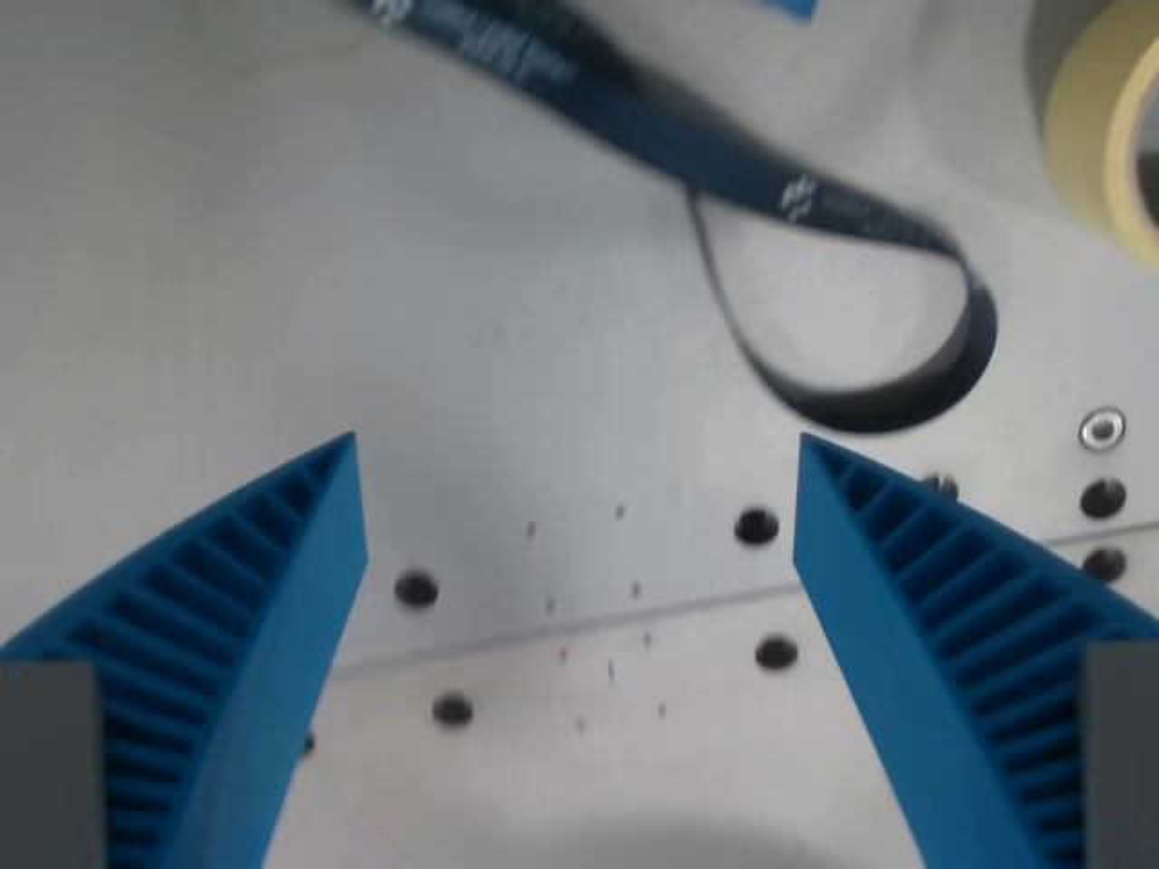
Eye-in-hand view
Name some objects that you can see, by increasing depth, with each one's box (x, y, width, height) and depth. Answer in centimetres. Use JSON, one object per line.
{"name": "beige tape roll", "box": [1045, 0, 114, 266], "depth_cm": 34.2}
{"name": "black lanyard", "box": [351, 0, 647, 433], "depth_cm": 35.7}
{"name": "metal washer", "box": [1079, 407, 47, 46], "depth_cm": 42.5}

